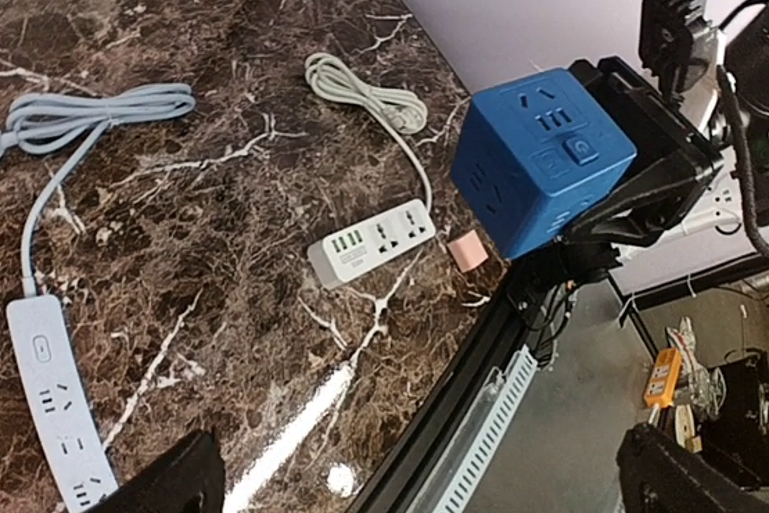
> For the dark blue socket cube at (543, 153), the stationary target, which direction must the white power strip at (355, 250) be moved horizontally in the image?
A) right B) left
A)
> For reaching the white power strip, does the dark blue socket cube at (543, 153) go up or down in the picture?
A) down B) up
A)
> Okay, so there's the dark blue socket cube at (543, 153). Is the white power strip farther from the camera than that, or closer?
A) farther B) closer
A)
